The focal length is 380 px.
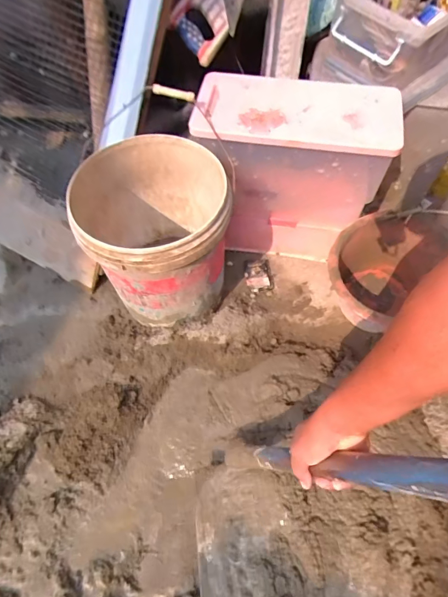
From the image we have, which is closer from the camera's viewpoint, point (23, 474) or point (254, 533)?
point (254, 533)

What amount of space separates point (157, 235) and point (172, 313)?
0.271 meters

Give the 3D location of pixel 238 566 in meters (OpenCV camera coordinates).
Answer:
(0.024, 0.457, 0.638)

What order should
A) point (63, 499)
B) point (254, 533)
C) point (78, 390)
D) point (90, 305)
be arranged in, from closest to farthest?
point (254, 533) → point (63, 499) → point (78, 390) → point (90, 305)

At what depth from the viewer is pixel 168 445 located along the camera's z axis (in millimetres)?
814

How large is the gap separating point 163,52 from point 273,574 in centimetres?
107.6

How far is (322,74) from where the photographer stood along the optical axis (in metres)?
0.845

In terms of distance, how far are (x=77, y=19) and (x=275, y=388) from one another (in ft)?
2.927

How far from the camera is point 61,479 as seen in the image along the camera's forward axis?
2.538ft

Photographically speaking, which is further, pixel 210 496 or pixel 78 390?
pixel 78 390

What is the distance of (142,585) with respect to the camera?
69.8 cm

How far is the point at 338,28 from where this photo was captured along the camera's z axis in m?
0.755

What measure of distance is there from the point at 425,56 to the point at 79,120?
0.947 m

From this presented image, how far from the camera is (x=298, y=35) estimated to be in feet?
2.795

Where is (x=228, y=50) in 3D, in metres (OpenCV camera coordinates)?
(0.011, -0.601, 0.909)

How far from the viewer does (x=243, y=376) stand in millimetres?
862

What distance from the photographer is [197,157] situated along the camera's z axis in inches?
31.18

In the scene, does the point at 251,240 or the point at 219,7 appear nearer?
the point at 219,7

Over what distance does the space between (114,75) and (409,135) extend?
69.5 centimetres

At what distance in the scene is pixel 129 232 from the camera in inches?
38.83

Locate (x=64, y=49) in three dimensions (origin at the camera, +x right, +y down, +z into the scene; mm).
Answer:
(-348, -544, 821)

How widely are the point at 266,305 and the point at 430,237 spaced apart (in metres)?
0.414

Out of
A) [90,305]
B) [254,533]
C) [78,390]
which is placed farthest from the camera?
[90,305]
